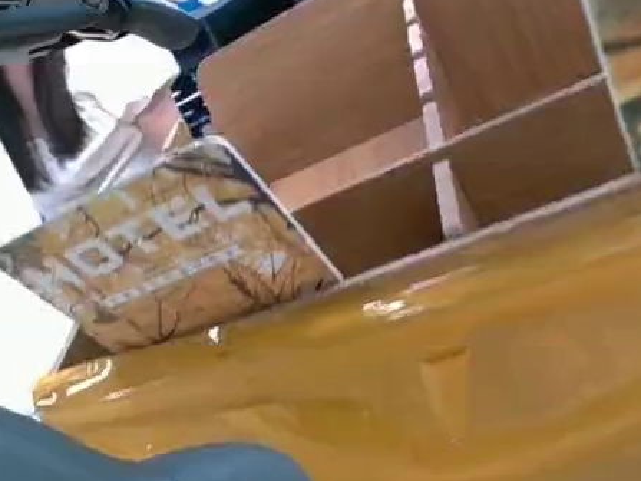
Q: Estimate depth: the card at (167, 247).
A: Roughly 0.110 m.
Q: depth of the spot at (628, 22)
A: I'd say 0.077 m.
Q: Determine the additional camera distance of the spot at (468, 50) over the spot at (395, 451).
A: 0.091 m more distance.
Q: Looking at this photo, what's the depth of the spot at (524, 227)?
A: About 0.100 m.
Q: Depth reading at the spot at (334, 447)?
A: Roughly 0.120 m from the viewpoint.
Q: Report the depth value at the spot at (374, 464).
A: 0.118 m from the camera.
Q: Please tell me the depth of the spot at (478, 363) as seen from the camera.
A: I'd say 0.107 m.
